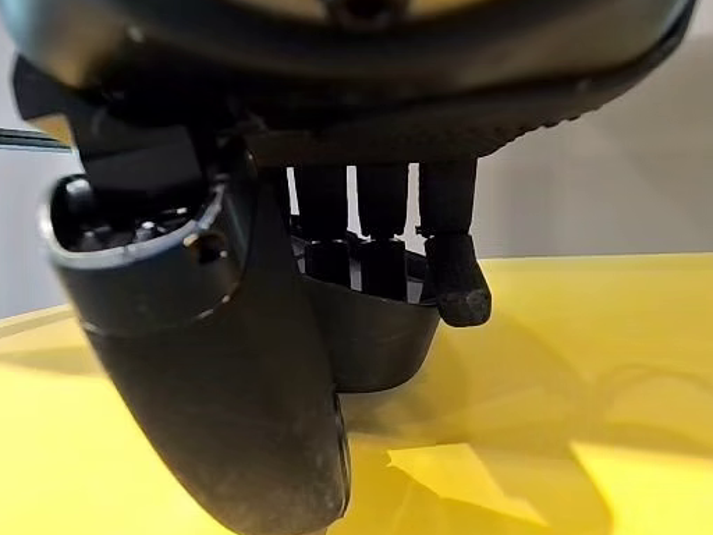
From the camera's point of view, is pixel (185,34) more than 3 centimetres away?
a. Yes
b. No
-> a. Yes
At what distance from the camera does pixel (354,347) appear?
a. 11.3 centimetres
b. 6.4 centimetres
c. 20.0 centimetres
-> a. 11.3 centimetres
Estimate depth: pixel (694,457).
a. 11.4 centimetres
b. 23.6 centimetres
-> a. 11.4 centimetres
